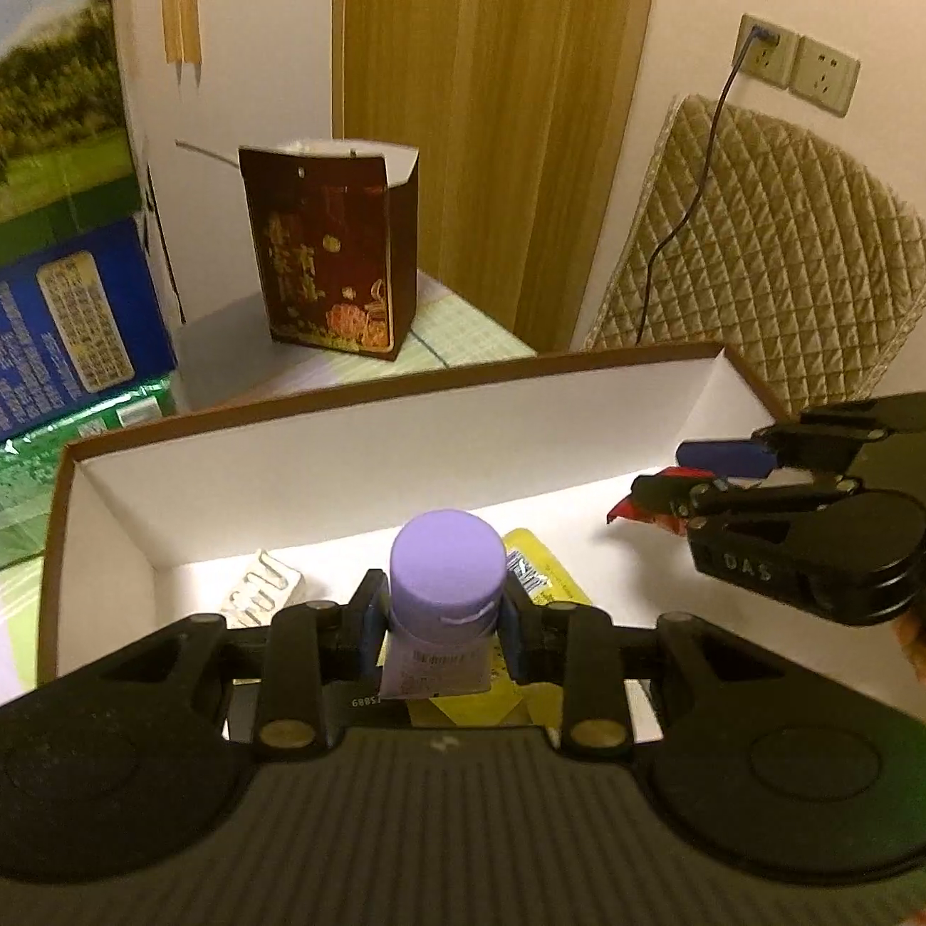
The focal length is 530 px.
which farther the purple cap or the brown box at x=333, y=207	the brown box
